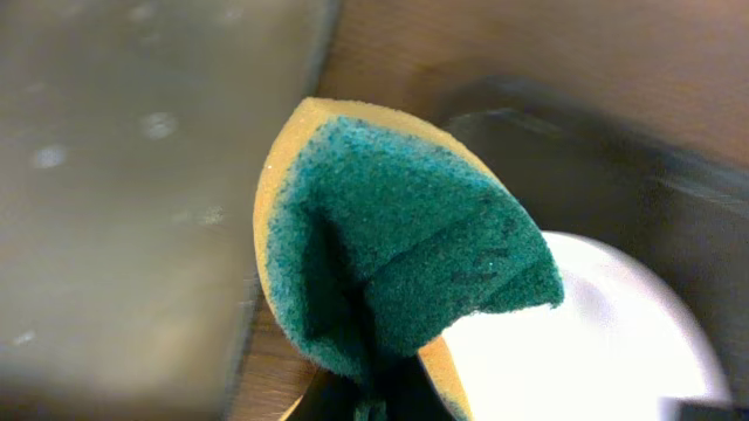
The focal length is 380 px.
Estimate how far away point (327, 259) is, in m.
0.072
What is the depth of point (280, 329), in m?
0.184
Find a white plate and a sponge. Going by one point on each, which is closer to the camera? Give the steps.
White plate: pixel (586, 360), depth ≈ 20.2 cm
Sponge: pixel (402, 247), depth ≈ 7.3 cm
Comparison: 7.3 < 20.2
Closer: sponge
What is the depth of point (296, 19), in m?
0.205
